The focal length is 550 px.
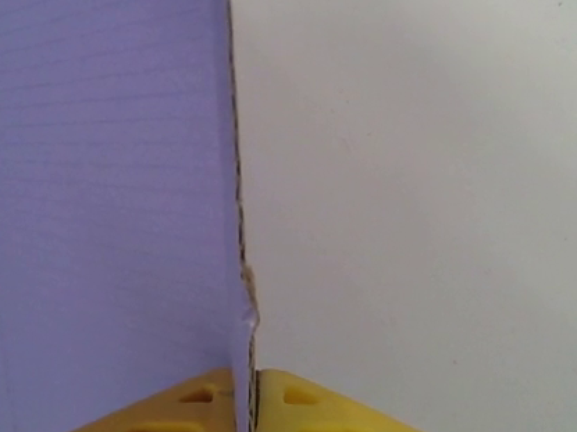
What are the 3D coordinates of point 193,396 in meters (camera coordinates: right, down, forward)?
(-0.014, 0.027, 0.081)

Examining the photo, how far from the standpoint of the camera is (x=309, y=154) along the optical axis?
0.271 metres

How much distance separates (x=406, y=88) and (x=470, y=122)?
0.039m

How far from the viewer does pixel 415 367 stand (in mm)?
247

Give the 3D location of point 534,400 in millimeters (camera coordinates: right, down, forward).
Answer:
(110, 83, 252)

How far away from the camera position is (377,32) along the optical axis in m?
0.305

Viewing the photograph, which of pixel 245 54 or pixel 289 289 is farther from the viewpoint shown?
pixel 245 54

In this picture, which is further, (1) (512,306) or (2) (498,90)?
(2) (498,90)

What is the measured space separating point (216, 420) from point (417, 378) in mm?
189

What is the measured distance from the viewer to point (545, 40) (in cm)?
32.7

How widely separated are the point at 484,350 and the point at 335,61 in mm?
163

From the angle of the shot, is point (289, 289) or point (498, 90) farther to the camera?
point (498, 90)

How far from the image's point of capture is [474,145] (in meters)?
0.292

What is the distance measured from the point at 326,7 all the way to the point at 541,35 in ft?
0.432

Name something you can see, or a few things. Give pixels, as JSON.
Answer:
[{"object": "paper box", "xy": [53, 174]}]

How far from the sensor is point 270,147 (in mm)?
268

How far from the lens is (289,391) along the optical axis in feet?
0.276

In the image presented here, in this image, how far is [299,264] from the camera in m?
0.252
